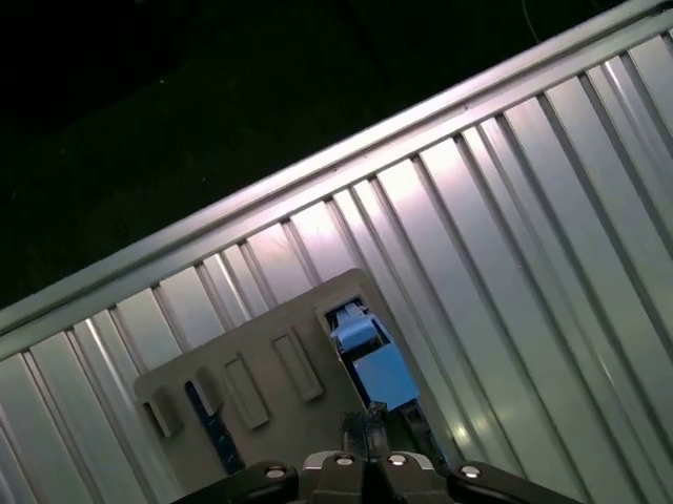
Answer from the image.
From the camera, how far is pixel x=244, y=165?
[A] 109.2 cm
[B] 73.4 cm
[A]
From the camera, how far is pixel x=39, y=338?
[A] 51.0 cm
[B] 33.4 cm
[B]
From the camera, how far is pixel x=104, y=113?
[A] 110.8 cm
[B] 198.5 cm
[A]
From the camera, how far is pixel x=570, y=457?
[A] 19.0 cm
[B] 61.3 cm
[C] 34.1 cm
[C]
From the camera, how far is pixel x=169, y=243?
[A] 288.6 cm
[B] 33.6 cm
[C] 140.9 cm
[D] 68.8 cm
[B]
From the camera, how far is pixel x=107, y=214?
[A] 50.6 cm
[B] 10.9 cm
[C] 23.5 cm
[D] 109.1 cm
[D]
